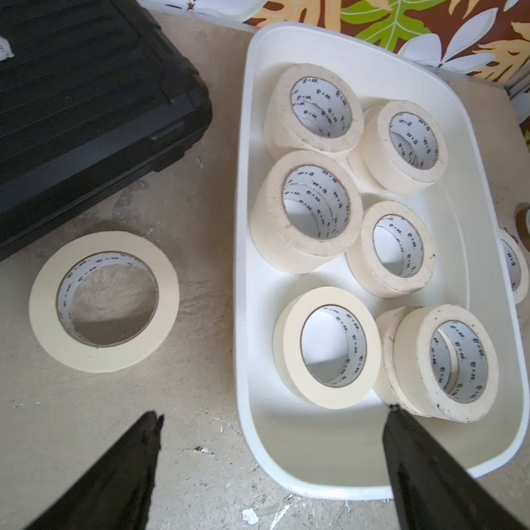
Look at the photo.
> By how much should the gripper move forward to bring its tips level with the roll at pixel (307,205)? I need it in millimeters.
~319 millimetres
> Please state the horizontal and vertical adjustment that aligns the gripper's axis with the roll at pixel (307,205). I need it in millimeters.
right by 37 millimetres, down by 29 millimetres
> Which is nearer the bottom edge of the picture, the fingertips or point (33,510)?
point (33,510)
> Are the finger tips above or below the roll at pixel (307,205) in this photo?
below
